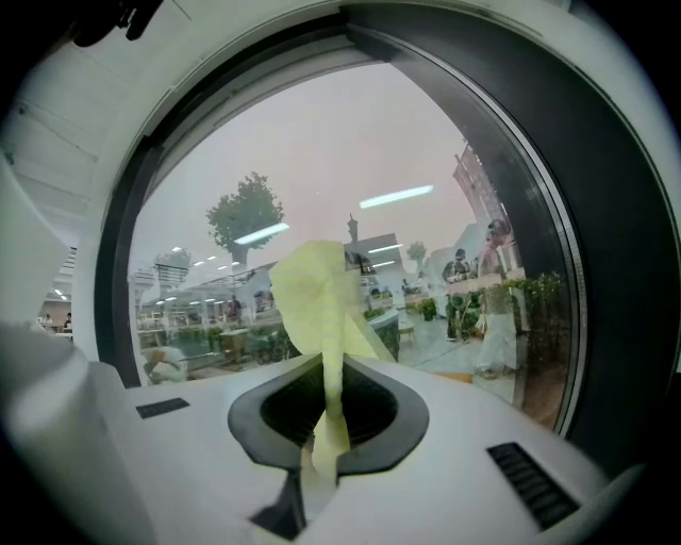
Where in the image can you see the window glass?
(351, 148)

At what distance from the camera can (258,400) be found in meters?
0.13
